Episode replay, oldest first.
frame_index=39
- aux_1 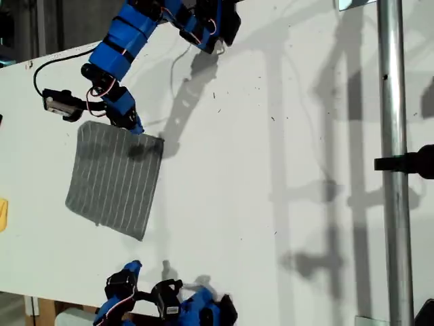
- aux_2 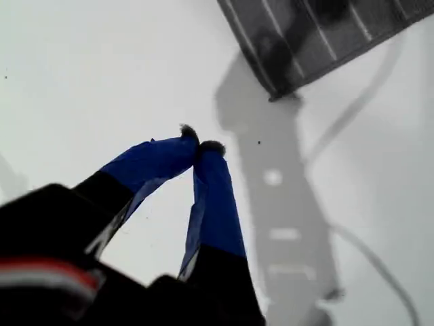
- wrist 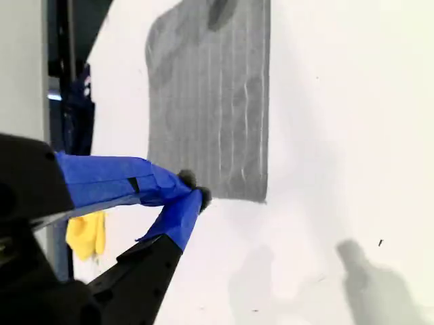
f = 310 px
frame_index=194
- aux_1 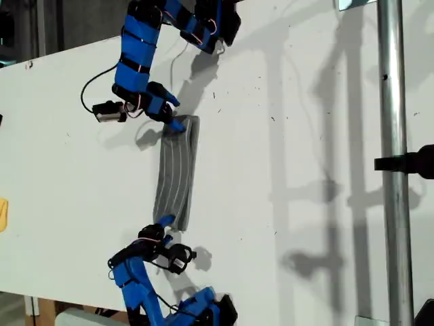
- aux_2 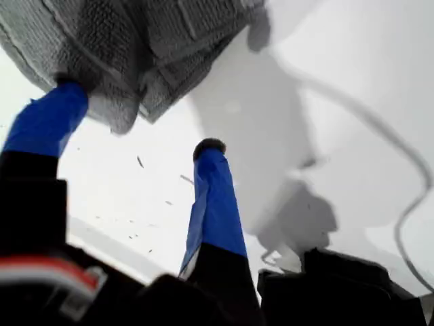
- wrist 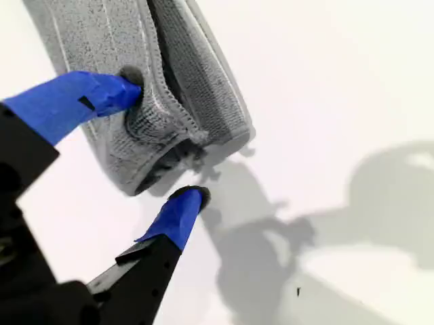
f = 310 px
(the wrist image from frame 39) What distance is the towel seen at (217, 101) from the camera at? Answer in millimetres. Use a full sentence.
The towel seen at (217, 101) lies at roughly 339 millimeters from the camera.

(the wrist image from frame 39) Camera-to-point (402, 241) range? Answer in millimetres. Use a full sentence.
Measured from the camera, point (402, 241) is 206 millimeters away.

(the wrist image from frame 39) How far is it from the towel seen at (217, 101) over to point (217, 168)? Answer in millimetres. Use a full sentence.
The distance separating the towel seen at (217, 101) and point (217, 168) is roughly 74 millimeters.

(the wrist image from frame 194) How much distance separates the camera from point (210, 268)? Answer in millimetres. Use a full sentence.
Point (210, 268) appears at a camera distance of 196 millimeters.

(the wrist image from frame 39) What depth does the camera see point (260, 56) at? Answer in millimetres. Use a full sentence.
The depth of point (260, 56) is 295 millimeters.

